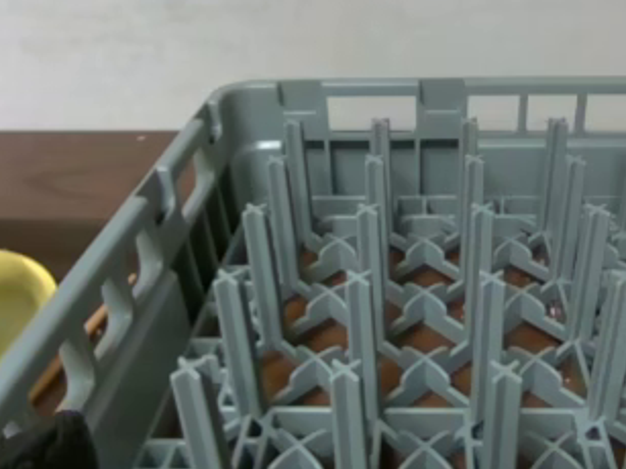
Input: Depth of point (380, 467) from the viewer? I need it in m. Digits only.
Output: 0.281
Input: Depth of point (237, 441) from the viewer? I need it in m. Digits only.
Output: 0.298
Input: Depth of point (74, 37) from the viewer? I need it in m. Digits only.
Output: 0.615
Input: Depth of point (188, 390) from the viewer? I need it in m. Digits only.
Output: 0.231
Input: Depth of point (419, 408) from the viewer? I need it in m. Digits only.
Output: 0.297
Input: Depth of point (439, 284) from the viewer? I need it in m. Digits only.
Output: 0.390
